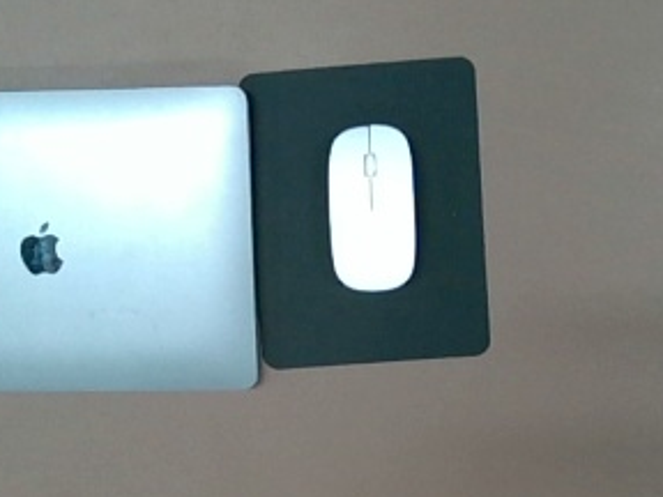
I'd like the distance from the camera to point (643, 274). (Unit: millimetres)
627 mm

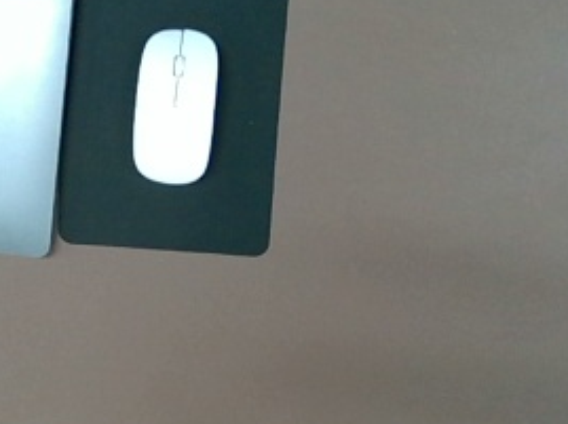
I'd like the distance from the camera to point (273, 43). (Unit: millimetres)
617 mm

